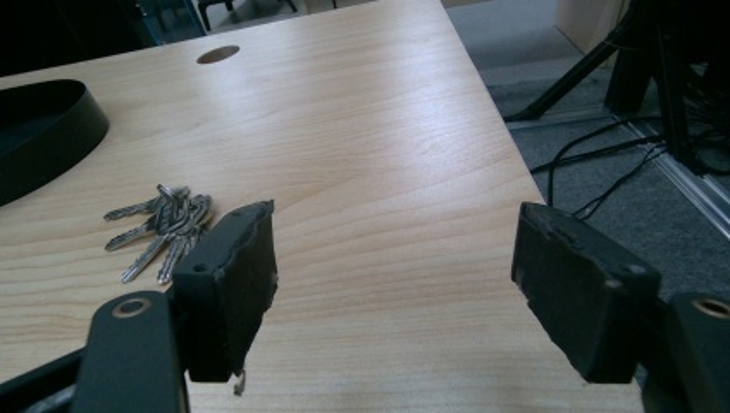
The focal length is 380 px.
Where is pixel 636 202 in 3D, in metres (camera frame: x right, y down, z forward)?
(0.654, -0.009, 0.893)

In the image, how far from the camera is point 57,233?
220mm

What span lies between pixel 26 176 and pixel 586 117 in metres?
1.31

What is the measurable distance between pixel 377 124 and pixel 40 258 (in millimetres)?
207

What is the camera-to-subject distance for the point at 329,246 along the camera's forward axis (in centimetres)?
17.0

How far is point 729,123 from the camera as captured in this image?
37.66 inches

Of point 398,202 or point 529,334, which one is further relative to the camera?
point 398,202

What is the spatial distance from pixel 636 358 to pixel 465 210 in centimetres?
10.8

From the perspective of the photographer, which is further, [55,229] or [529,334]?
[55,229]

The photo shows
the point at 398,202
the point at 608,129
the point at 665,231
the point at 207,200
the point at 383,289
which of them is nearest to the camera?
the point at 383,289

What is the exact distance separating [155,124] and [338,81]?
154 mm

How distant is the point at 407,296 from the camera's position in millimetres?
144

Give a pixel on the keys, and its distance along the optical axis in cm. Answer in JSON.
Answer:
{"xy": [162, 228], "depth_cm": 19.5}

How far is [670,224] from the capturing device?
2.729 ft

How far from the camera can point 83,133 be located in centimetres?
28.4

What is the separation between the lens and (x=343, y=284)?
6.04 inches

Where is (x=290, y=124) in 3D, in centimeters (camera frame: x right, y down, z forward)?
(-5.2, -5.7, 26.3)

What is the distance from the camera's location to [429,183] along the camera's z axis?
19.0cm
